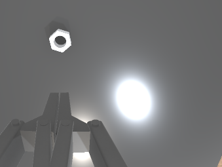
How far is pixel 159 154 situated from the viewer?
0.394 metres

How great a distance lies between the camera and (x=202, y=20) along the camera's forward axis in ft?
0.873

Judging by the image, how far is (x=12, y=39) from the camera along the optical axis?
0.759 ft

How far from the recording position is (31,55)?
0.248 m

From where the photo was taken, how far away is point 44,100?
0.933ft

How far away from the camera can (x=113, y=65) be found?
27.6 centimetres

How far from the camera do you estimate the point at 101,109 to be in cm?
31.0

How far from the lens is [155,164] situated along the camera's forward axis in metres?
0.411
